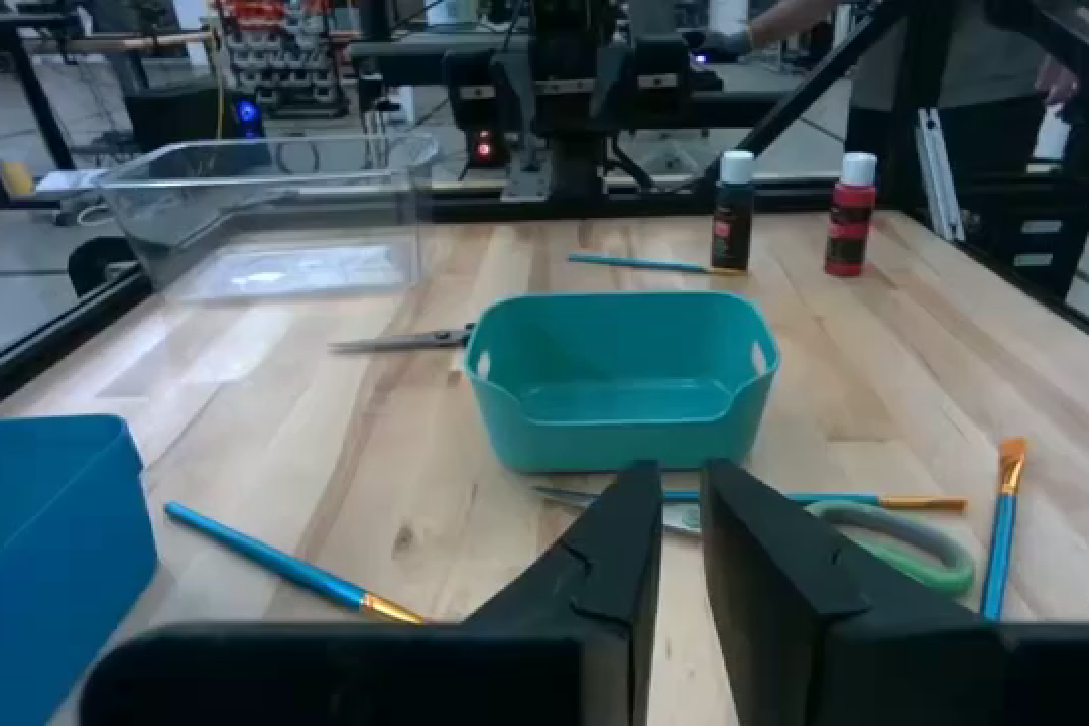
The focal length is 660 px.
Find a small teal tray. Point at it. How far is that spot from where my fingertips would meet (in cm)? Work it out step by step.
Where the fingertips would meet: at (683, 483), depth ~ 11.0 cm
Small teal tray: at (620, 376), depth ~ 40.0 cm
Forward = object depth - fingertip depth = 40.0 - 11.0 = 29.0 cm
Right of the fingertips ~ -1.2 cm
Down from the fingertips ~ -1.5 cm
Distance = sqrt(forward**2 + right**2 + down**2) = sqrt(29.0**2 + (-1.2)**2 + (-1.5)**2) = 29.1 cm
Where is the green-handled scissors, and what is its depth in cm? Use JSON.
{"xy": [950, 575], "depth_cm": 27.1}
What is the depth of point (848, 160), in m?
0.53
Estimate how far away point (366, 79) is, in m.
1.12
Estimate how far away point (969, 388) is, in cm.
40.3
